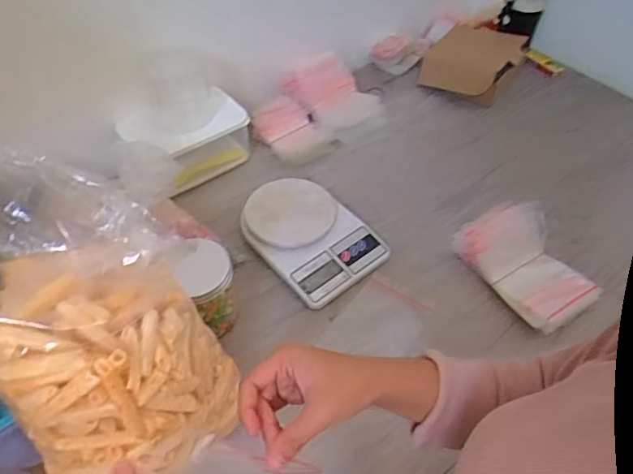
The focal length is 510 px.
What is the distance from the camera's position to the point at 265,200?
77.8 cm

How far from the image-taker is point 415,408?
396 millimetres

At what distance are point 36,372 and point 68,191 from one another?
148 mm

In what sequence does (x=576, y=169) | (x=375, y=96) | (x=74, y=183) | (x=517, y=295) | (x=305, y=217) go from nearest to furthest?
1. (x=74, y=183)
2. (x=517, y=295)
3. (x=305, y=217)
4. (x=576, y=169)
5. (x=375, y=96)

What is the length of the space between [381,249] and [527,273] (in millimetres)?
206

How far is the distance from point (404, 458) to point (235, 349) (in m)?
0.250

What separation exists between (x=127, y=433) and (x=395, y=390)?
9.55 inches

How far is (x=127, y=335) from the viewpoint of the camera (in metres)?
0.442

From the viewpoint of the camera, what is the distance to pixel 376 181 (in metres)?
0.886

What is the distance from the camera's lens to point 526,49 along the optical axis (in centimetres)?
106.1

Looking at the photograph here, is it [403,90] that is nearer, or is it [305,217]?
[305,217]

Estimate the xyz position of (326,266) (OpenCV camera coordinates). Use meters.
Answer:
(0.014, 0.042, 0.726)

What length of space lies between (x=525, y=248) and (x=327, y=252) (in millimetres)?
288

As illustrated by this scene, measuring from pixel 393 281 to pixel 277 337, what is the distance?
0.181m

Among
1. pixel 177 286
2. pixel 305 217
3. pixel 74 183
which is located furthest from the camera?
pixel 305 217

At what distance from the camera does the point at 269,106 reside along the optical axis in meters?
0.937

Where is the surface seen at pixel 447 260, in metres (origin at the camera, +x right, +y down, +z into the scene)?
(0.198, 0.035, 0.771)

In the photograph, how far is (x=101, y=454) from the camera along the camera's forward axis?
0.455m

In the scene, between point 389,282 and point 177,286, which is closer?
point 177,286

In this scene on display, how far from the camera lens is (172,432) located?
47.6 cm

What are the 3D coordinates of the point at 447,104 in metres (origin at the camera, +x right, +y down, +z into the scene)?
(0.258, -0.262, 1.004)

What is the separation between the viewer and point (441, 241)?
79.4 centimetres

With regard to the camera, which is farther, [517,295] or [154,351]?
[517,295]
